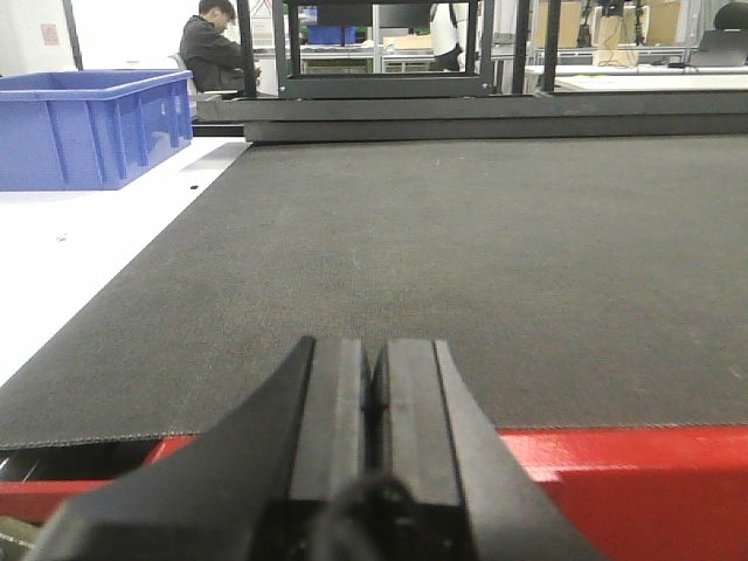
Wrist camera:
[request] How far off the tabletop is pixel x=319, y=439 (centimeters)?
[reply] About 15 cm.
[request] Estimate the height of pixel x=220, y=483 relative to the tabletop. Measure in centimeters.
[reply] About 15 cm.
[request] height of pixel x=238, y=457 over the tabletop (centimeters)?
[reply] About 15 cm.
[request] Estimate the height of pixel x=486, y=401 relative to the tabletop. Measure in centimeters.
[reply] About 0 cm.
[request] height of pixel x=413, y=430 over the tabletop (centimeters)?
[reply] About 15 cm.
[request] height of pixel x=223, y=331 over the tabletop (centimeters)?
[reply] About 0 cm.
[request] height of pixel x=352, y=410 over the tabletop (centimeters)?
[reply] About 15 cm.
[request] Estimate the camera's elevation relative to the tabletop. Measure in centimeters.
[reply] About 20 cm.
